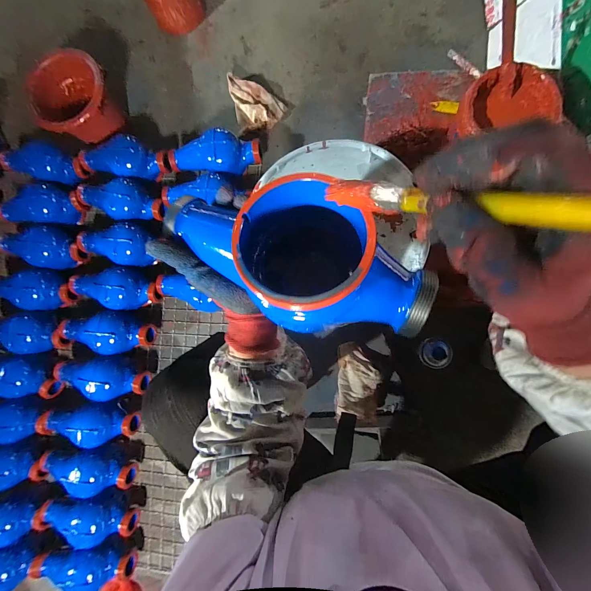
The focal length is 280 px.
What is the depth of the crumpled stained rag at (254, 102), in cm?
77.3
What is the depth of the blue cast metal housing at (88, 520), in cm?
69.2
